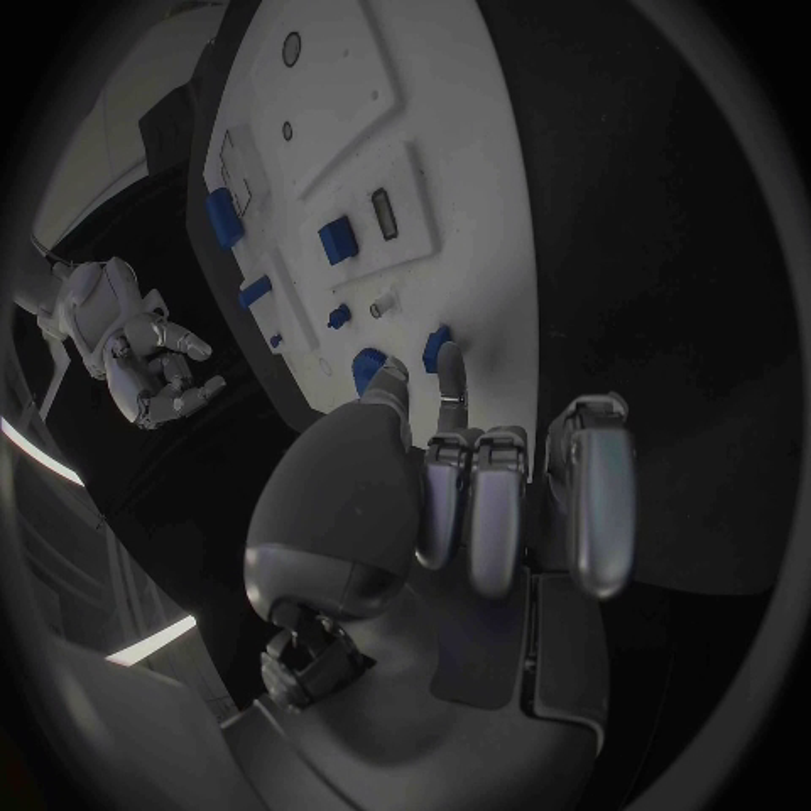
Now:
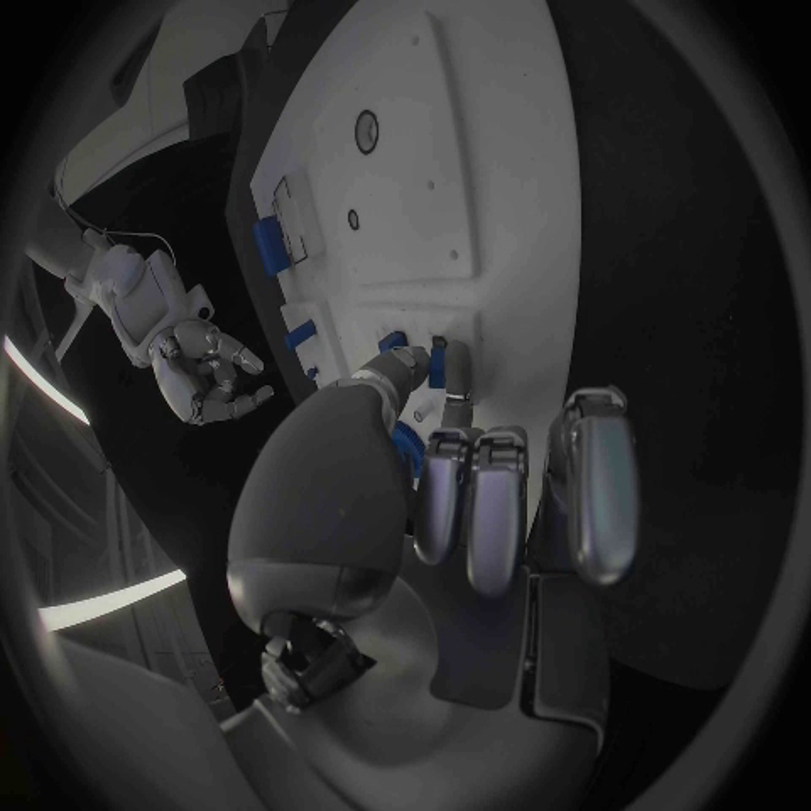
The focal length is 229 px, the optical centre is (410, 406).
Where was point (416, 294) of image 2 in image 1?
[352, 171]
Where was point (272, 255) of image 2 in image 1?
[224, 225]
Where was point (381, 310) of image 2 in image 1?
[321, 207]
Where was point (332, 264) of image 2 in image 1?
[276, 200]
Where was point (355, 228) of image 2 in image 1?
[289, 138]
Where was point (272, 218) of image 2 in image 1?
[222, 189]
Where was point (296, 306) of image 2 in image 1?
[252, 272]
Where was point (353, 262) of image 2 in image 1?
[292, 175]
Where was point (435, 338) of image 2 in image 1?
[374, 197]
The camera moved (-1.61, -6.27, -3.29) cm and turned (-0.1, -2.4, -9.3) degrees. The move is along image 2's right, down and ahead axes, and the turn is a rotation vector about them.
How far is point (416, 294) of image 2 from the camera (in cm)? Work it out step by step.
Same point in image 1: (352, 171)
Lens distortion: too large to triangulate
Depth ≈ 14.7 cm
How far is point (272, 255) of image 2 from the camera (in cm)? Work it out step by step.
Same point in image 1: (224, 225)
Lens distortion: too large to triangulate
Depth ≈ 23.0 cm
